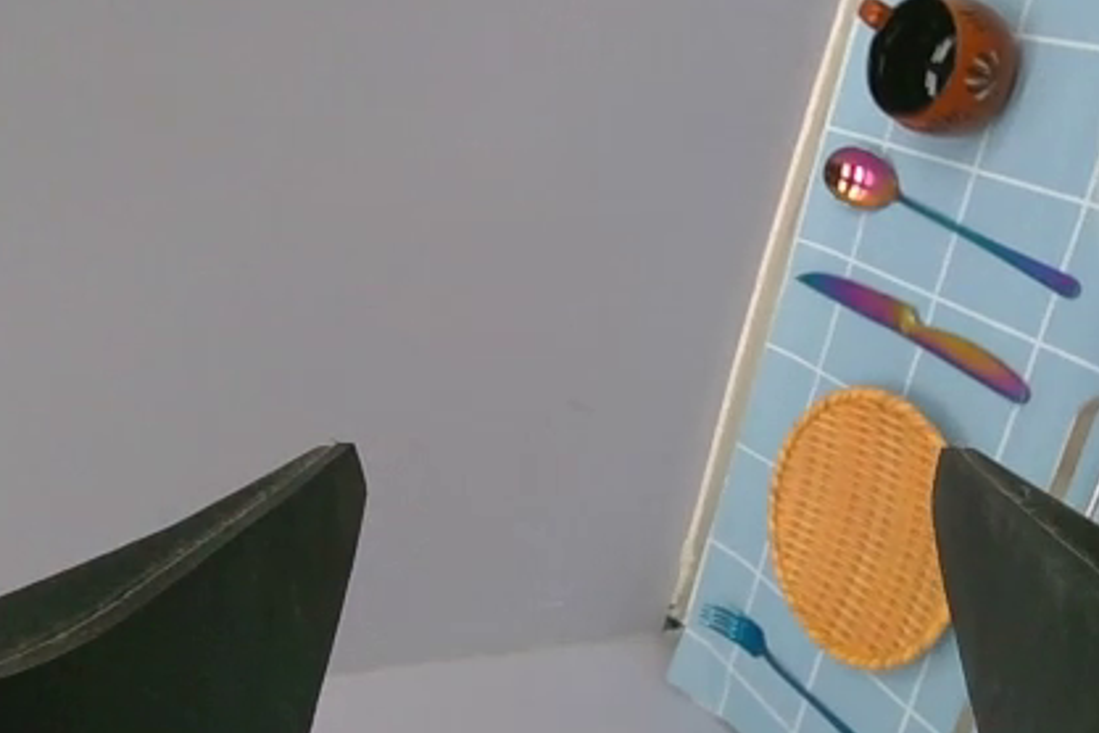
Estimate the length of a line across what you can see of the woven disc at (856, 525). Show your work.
Actual span: about 17.7 cm
Edge pixels: (853, 388), (861, 665)
Span in pixels = sqrt((861 - 853)^2 + (665 - 388)^2) = 277 px
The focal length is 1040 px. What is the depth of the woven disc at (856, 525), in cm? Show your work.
Distance from the camera = focal length * actual span / span in pixels = 1040 * 17.7 / 277 = 66.5 cm
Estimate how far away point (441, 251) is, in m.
0.660
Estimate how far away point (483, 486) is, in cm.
74.7
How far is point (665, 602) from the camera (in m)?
0.899
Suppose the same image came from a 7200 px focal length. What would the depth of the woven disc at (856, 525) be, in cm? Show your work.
Distance from the camera = focal length * actual span / span in pixels = 7200 * 17.7 / 277 = 460.1 cm
